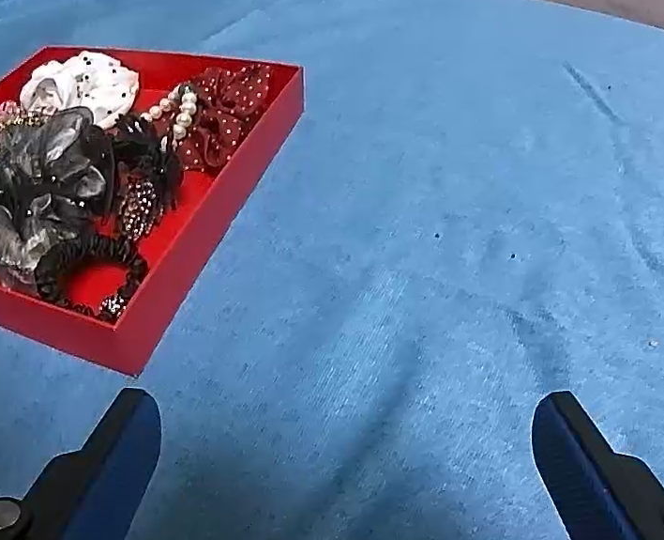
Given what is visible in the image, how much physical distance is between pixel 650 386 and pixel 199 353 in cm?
20.8

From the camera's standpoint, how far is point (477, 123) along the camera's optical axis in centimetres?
38.4

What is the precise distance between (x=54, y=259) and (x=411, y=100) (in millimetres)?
274

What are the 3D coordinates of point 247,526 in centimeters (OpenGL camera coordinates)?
(-3.2, -9.6, -19.9)

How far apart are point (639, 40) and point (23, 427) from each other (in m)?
0.606

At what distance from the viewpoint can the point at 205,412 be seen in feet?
0.768

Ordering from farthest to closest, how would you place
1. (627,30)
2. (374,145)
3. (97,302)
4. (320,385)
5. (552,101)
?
(627,30) > (552,101) > (374,145) > (97,302) > (320,385)

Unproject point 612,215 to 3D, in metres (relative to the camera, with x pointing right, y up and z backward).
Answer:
(0.168, 0.031, -0.316)

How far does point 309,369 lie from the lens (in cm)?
24.9

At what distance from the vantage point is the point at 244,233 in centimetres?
31.3

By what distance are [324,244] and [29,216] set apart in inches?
6.21

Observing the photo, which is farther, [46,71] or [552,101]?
[552,101]

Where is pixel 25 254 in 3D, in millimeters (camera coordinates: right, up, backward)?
(-148, 6, -252)

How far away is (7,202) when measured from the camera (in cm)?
27.1

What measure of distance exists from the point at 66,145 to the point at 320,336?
169 mm

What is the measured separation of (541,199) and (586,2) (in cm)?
41.4

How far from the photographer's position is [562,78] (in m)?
0.430

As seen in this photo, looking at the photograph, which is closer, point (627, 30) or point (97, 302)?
point (97, 302)

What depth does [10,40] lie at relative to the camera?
517mm

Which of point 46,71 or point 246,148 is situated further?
point 46,71

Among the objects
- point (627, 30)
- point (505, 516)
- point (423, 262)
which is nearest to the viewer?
point (505, 516)

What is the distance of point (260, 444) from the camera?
0.733ft

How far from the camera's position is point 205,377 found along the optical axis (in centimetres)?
24.7
